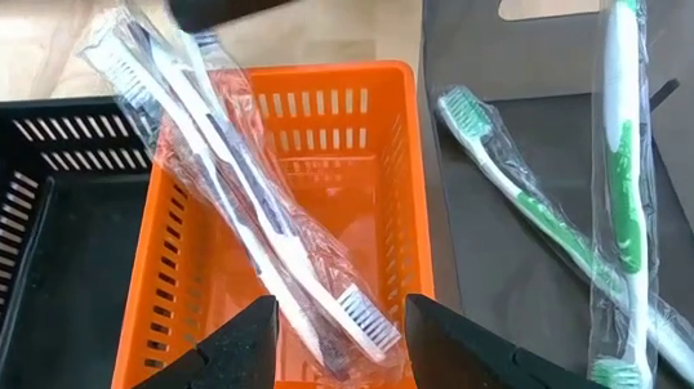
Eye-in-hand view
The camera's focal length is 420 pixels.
> teleop check: sideways distance from claw to the orange basket located at 392,193?
Options: 0.033 meters right | 0.033 meters left
0.033 meters right
> Compute the distance along the gripper's forward axis from the finger tips to the orange basket located at 392,193.
Options: 0.133 meters | 0.268 meters | 0.188 meters | 0.093 meters
0.093 meters
